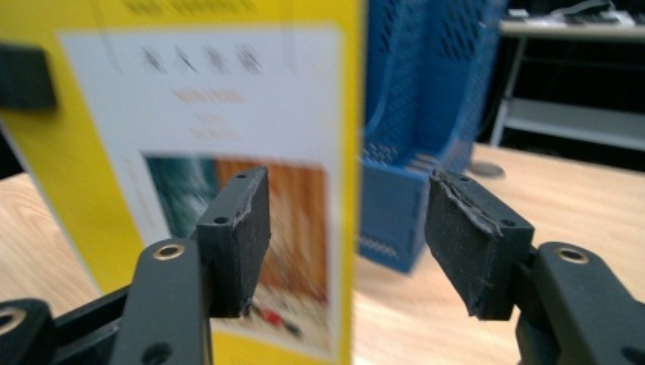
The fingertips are 14.6 cm off the table.
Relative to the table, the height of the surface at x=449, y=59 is 14.0 cm.
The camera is 20.5 cm above the table.
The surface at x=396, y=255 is 1.6 cm above the table.
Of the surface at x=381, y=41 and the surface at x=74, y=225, the surface at x=74, y=225 is lower.
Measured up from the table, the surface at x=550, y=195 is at 0.0 cm.
